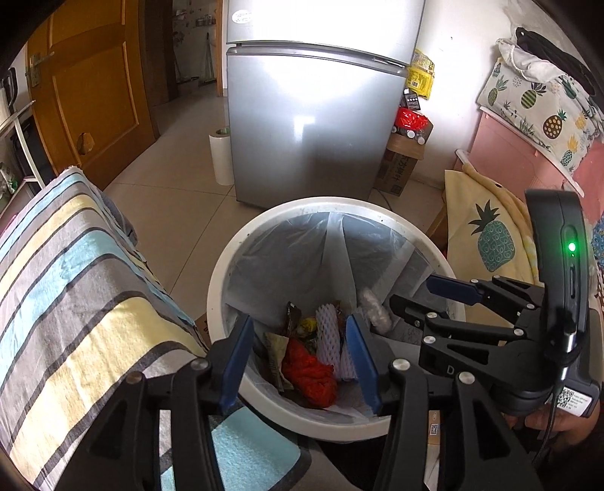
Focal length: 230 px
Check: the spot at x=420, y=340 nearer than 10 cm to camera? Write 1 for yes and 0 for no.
0
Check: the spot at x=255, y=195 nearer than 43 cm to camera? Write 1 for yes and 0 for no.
0
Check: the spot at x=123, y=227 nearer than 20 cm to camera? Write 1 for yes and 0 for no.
0
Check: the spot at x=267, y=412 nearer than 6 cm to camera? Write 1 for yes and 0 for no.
0
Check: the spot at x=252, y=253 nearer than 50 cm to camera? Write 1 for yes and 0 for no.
1
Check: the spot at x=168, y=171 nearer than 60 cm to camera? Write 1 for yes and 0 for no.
0
